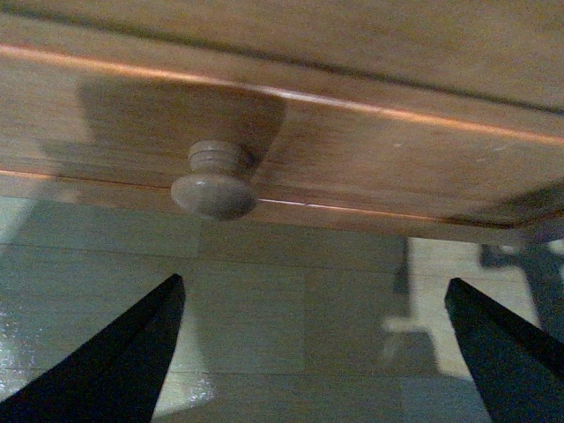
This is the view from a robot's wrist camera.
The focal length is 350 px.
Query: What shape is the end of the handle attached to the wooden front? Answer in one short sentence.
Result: The end of the handle is round.
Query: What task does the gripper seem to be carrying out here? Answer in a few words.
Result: Opening or closing a drawer
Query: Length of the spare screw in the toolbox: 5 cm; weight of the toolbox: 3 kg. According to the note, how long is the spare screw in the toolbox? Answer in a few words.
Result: 5 cm
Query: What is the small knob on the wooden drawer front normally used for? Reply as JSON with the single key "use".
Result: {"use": "gripping to pull the drawer open or push it closed"}
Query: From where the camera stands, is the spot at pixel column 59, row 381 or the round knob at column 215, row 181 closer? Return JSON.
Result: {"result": "spot at pixel column 59, row 381"}
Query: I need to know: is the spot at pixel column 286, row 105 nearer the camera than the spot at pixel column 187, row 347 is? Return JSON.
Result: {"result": true}
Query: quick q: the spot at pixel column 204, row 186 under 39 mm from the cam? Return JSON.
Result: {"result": false}
